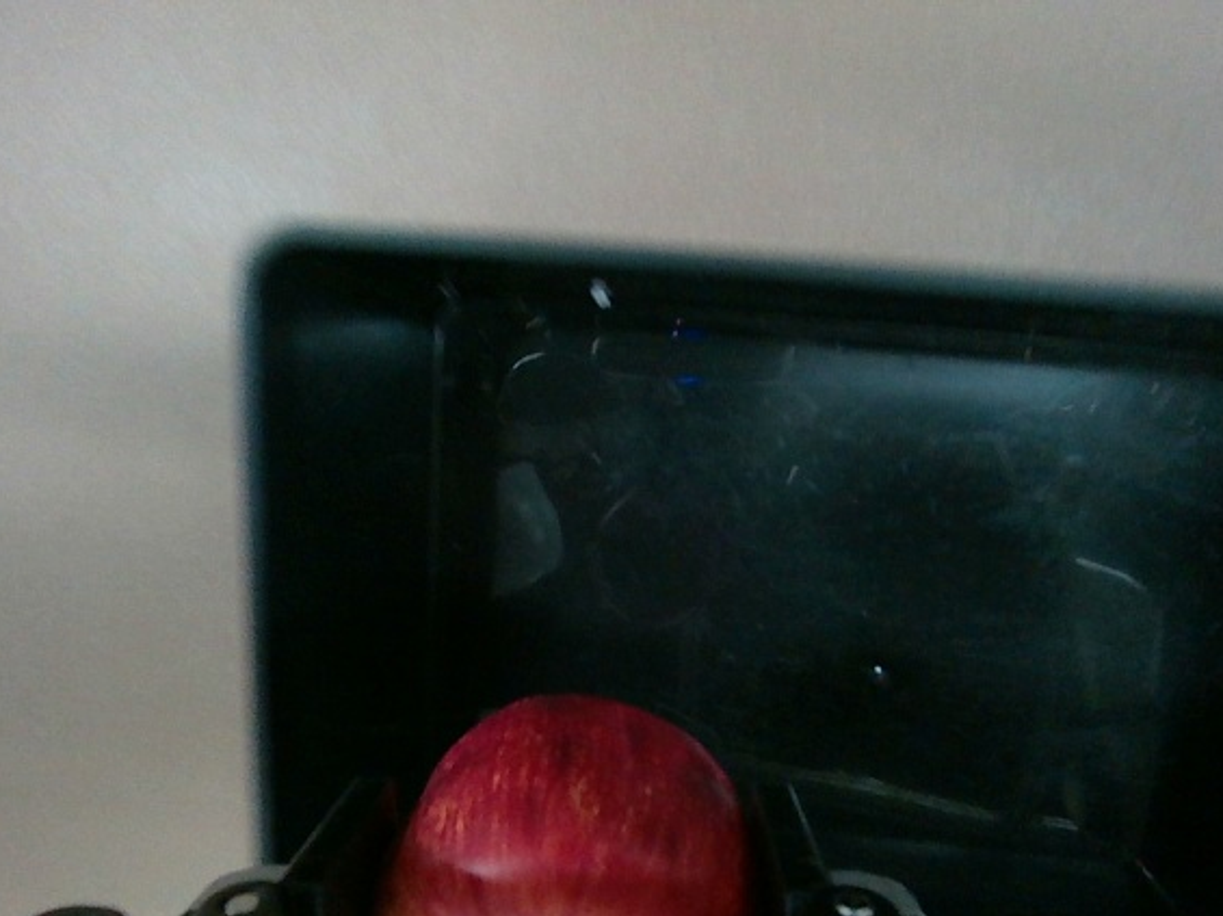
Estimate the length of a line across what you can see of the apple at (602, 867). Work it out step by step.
True span ≈ 6.0 cm
Edges: (386, 867), (756, 867)
Span in pixels = 756 - 386 = 370 px
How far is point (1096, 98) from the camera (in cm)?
23.6
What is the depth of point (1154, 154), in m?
0.237
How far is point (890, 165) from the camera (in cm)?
24.5
